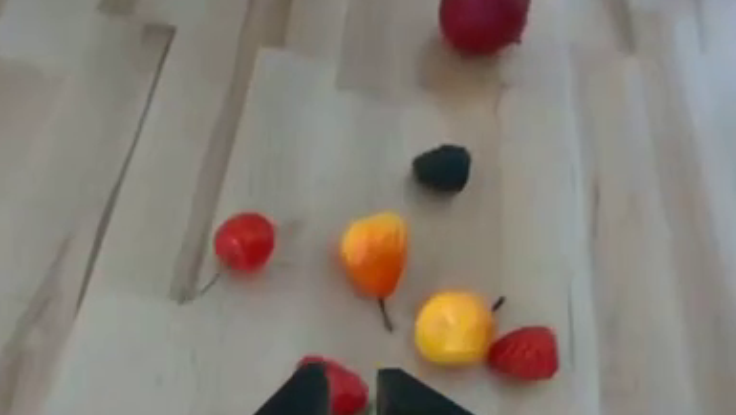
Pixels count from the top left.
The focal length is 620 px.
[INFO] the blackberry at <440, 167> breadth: 2.7 cm.
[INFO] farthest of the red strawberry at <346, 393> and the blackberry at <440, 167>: The blackberry.
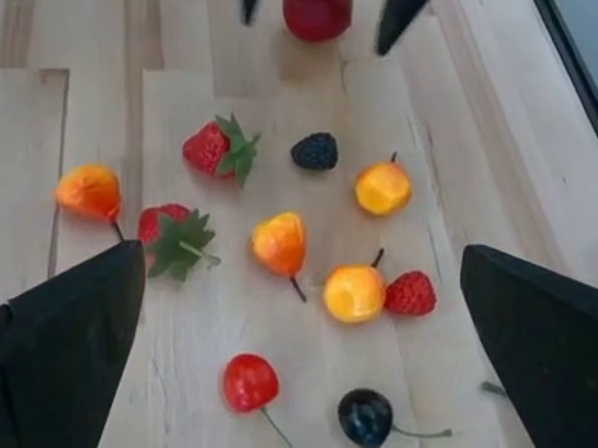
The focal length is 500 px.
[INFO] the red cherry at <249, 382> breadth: 2.6 cm.
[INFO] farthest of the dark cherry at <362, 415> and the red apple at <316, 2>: The red apple.
